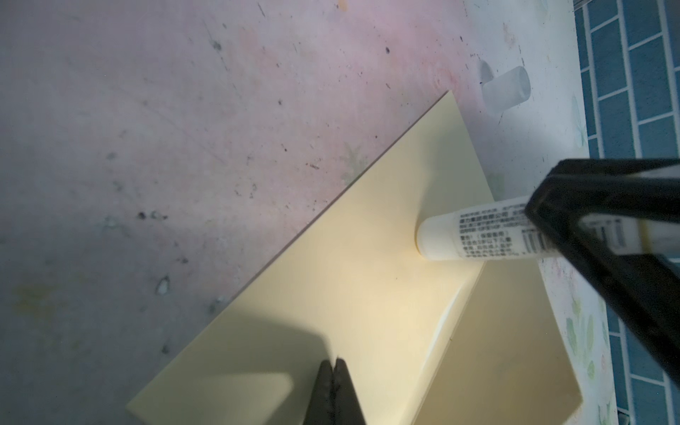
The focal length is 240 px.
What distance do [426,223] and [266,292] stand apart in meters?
0.09

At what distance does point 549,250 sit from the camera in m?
0.09

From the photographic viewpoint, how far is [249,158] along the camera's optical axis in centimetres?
8.9

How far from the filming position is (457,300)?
0.505 feet

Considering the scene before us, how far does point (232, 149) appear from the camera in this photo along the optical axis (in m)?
0.09

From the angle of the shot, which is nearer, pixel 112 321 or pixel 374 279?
pixel 112 321

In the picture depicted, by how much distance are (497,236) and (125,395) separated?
14.1 cm

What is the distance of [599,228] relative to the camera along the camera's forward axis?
0.258ft

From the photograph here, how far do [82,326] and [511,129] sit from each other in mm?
312

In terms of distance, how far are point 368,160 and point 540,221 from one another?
0.07 meters

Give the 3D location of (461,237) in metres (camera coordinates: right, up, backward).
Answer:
(0.064, -0.002, -0.117)

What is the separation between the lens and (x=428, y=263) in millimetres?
141

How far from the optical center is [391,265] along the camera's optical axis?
124 millimetres

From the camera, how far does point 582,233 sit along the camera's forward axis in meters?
0.08

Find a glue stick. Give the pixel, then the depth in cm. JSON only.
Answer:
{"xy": [478, 236], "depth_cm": 11.0}

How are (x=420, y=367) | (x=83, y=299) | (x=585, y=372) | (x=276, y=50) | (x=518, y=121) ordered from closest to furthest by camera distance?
(x=83, y=299) < (x=276, y=50) < (x=420, y=367) < (x=518, y=121) < (x=585, y=372)

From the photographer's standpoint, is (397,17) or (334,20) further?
(397,17)

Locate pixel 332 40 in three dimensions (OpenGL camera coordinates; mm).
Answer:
(1, 87, -115)
